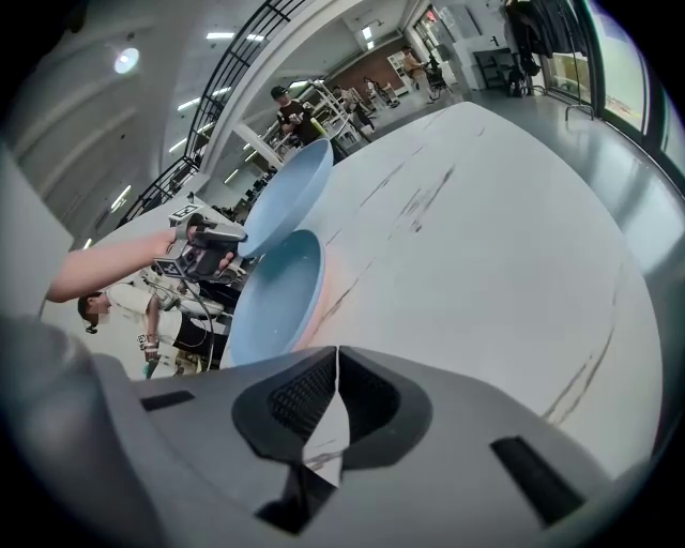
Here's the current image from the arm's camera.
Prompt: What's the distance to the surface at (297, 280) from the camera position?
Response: The depth is 0.281 m.

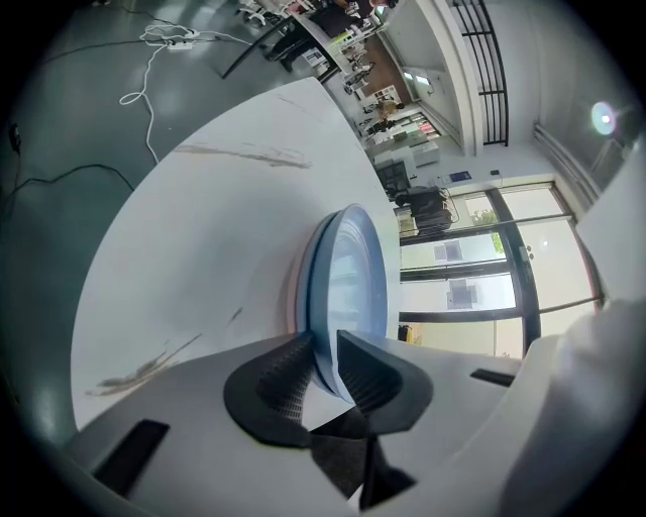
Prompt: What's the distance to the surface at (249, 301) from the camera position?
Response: The depth is 0.125 m.

